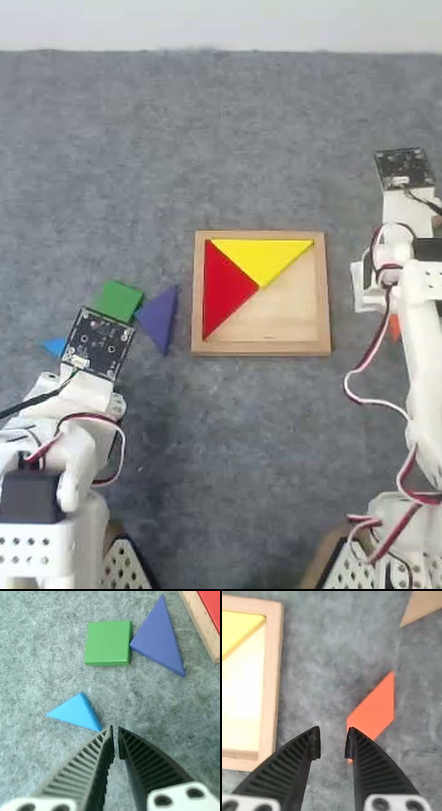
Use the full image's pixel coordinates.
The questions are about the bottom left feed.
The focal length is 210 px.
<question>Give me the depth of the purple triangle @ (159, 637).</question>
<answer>The distance from the camera to the purple triangle @ (159, 637) is 16.5 centimetres.</answer>
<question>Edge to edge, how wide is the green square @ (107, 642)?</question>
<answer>The green square @ (107, 642) is roughly 3.7 centimetres across.</answer>
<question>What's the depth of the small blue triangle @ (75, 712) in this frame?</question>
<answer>Relative to the camera, the small blue triangle @ (75, 712) sits at a depth of 16.6 centimetres.</answer>
